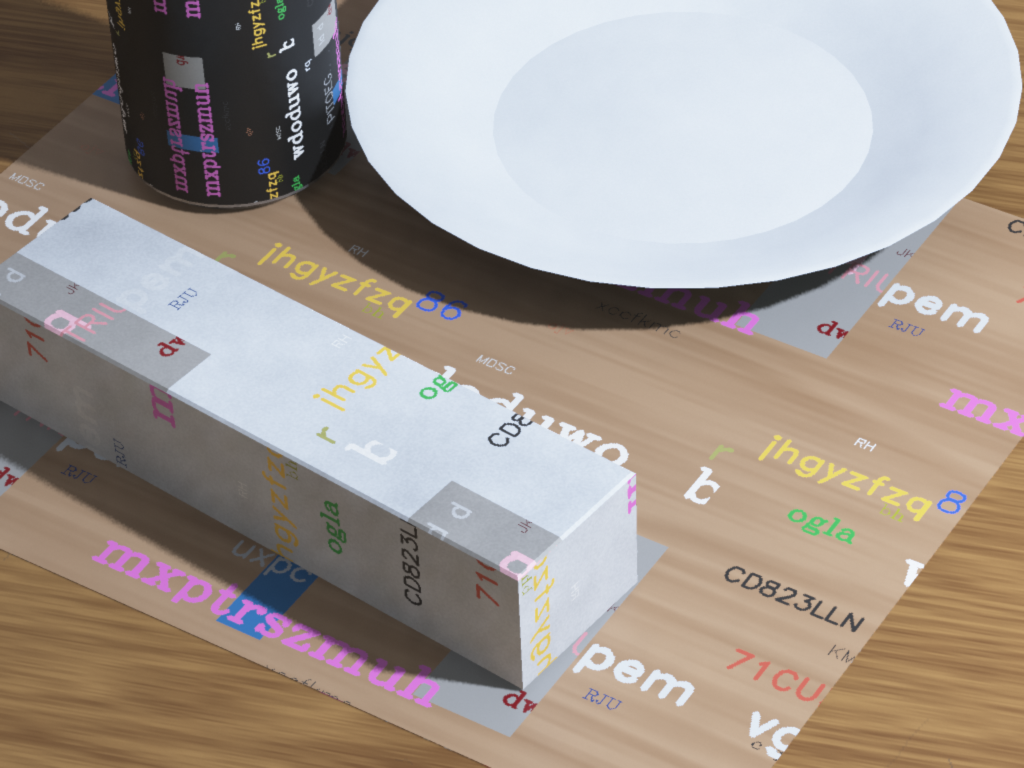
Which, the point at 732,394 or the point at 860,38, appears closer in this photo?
the point at 732,394

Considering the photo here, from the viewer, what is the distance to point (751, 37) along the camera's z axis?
1.105 m

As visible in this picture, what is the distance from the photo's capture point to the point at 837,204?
1040mm

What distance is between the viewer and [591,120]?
1.077 meters

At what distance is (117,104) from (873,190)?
0.233 metres

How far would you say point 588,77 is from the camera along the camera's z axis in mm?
1093

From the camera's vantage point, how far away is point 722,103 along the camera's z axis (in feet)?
3.546

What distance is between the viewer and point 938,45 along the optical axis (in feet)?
3.546

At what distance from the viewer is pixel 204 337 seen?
953mm

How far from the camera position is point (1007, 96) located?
1048 mm

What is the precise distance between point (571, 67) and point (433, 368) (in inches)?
5.46

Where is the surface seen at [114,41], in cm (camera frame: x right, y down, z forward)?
(-11.4, -9.9, 103.7)

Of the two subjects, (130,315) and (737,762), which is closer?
(737,762)

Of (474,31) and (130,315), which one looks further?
(474,31)

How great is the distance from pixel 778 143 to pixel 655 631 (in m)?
0.201

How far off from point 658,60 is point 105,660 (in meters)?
0.286

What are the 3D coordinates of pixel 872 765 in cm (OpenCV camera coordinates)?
(8.9, 9.4, 88.6)
